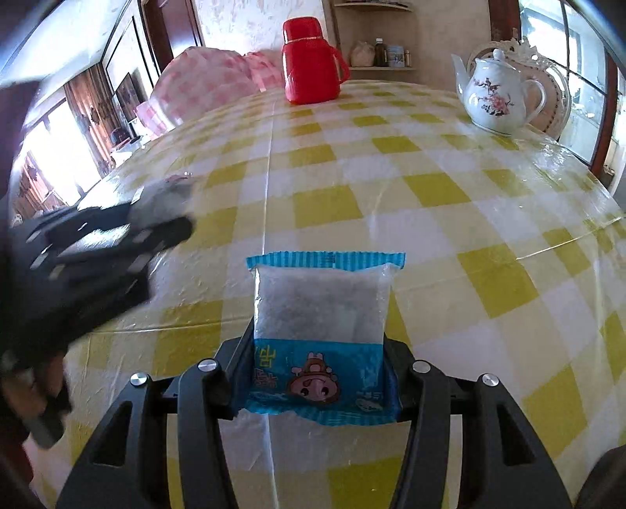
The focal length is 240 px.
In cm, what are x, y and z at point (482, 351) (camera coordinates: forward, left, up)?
(10.8, -9.8, -5.3)

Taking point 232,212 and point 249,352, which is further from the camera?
point 232,212

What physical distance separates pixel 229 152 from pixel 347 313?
1.142 ft

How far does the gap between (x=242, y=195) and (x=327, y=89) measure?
0.412 metres

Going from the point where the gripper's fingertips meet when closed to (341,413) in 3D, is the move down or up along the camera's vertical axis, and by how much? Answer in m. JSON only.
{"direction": "down", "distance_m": 0.022}

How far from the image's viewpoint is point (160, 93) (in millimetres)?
773

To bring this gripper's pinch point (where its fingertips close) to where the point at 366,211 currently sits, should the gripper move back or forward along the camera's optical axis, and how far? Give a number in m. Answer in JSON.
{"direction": "forward", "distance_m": 0.069}

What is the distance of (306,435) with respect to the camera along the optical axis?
0.098 m

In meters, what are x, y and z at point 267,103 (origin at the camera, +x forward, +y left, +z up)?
(0.564, 0.129, 0.440)

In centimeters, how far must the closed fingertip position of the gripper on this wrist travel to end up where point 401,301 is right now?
5.5

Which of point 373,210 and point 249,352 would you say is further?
point 373,210

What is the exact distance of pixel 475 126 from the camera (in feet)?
1.054

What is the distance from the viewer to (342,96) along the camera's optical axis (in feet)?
1.654

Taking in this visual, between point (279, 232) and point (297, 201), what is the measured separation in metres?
0.044

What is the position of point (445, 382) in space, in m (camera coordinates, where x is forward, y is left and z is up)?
(0.064, -0.043, -0.040)

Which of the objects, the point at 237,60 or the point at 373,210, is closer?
the point at 373,210

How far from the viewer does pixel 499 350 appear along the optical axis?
0.345ft

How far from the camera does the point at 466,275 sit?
14.3cm

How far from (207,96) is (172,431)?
4.121 ft

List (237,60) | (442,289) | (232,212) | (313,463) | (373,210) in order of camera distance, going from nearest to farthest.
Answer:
(313,463), (442,289), (373,210), (232,212), (237,60)

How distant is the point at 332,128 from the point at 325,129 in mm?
11

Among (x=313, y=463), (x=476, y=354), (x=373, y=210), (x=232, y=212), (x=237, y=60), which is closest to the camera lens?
(x=313, y=463)

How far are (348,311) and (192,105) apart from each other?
4.054 ft

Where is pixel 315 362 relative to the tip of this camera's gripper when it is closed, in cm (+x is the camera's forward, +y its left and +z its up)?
(-4.2, 0.1, -0.3)

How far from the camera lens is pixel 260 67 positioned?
3.162 ft

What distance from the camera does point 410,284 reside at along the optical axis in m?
0.147

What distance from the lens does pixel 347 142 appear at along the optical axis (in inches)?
11.74
